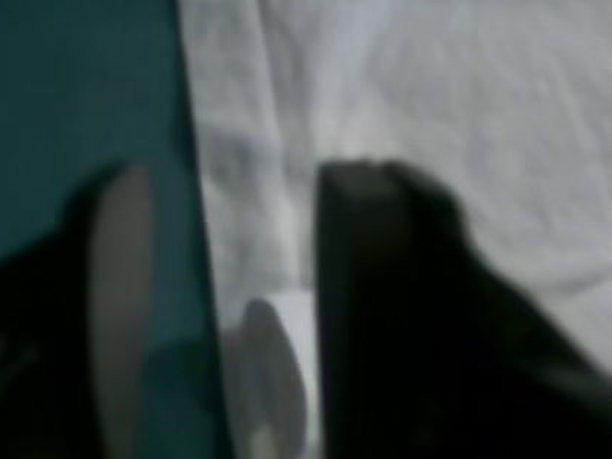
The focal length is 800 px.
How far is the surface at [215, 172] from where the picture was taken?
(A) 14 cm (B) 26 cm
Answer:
(B) 26 cm
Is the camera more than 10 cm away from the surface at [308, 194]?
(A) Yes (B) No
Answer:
(A) Yes
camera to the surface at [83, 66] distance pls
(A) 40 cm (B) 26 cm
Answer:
(B) 26 cm
